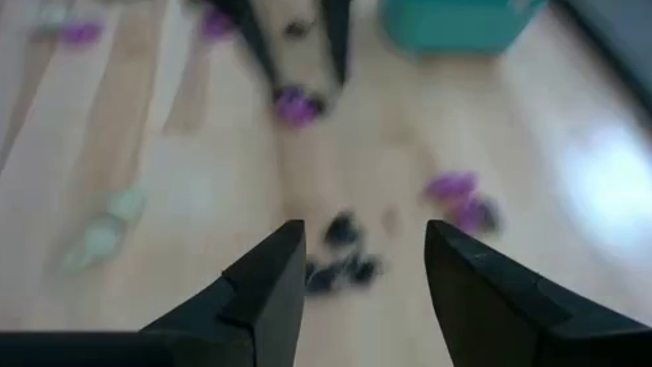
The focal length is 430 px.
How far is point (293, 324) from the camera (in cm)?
8.8
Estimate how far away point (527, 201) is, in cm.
32.1
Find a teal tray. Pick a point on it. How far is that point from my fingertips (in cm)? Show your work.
Where the fingertips would meet: at (377, 245), depth ≈ 10.9 cm
Teal tray: at (456, 9), depth ≈ 38.5 cm
Ahead = object depth − fingertip depth = 38.5 − 10.9 = 27.6 cm
Right of the fingertips ≈ 9.9 cm
Down from the fingertips ≈ -16.5 cm
Total distance = √(ahead² + right² + down²) = √(27.6² + 9.9² + (-16.5)²) = 33.6 cm
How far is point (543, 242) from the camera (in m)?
0.298
